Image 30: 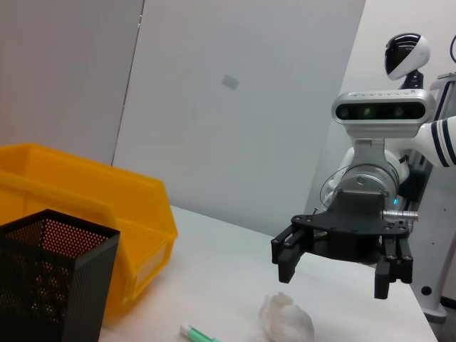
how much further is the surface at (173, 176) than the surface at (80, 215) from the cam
463 mm
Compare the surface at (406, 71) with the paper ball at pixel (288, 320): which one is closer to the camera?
The paper ball at pixel (288, 320)
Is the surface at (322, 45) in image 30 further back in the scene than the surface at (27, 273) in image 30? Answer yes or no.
Yes
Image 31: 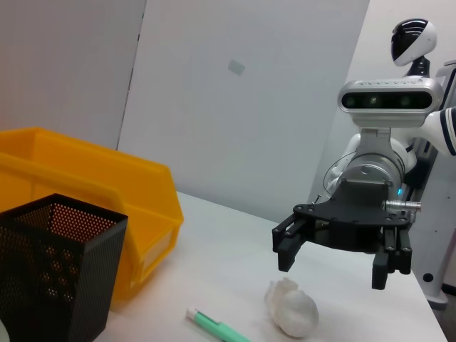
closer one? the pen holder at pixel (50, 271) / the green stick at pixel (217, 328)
The pen holder
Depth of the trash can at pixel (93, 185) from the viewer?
399 mm
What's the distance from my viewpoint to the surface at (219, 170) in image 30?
856 mm
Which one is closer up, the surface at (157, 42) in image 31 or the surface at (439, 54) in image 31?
The surface at (157, 42) in image 31
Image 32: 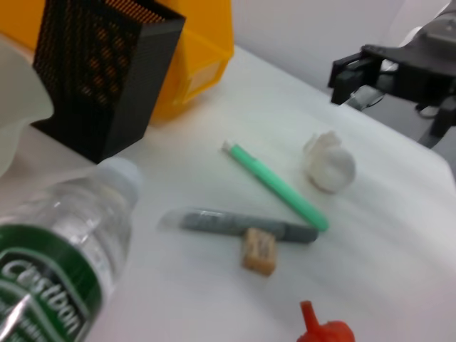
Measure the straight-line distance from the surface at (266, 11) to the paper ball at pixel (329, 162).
454 mm
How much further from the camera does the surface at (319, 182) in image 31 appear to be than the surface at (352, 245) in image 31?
2155 mm
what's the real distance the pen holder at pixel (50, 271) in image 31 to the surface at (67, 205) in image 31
80 mm
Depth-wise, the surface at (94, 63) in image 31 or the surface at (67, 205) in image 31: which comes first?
The surface at (67, 205) in image 31
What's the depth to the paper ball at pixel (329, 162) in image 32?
431 mm
